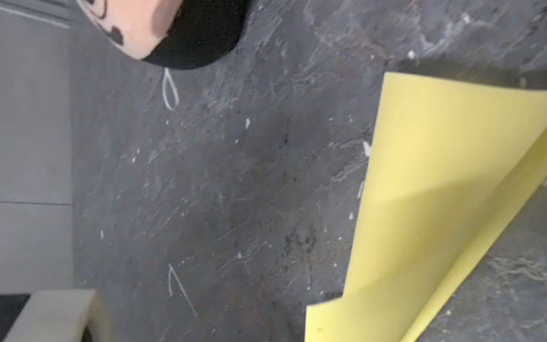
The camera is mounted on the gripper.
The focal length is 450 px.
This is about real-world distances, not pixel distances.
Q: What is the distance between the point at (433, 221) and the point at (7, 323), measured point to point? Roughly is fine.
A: 14 centimeters
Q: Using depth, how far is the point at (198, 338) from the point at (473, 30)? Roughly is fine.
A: 27 centimeters
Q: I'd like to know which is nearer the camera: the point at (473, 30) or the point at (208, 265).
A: the point at (473, 30)
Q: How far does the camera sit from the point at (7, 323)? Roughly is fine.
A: 16 centimeters
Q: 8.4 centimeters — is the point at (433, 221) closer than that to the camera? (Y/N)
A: N
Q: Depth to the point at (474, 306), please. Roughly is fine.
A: 15 centimeters
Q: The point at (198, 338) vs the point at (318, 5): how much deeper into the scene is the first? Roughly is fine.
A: 10 centimeters
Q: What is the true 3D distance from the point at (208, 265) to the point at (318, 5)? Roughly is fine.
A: 18 centimeters
